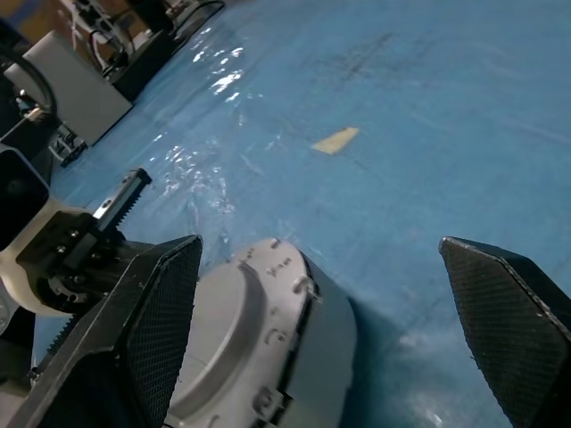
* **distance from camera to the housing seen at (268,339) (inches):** 4.2
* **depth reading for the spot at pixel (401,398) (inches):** 4.6
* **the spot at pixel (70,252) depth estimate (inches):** 7.0
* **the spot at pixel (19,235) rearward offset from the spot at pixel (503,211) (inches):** 1.4
